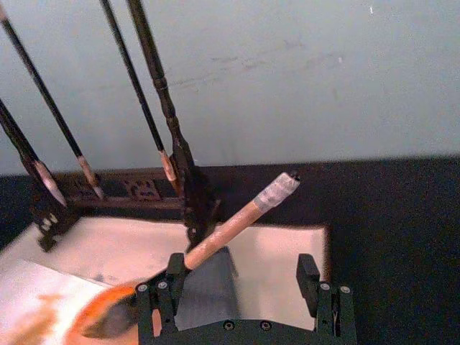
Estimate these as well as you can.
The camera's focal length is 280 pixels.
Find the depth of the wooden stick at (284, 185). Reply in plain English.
About 0.193 m from the camera.
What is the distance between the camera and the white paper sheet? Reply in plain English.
Its depth is about 0.357 m.
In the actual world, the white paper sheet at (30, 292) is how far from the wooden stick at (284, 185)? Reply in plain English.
roughly 0.364 m
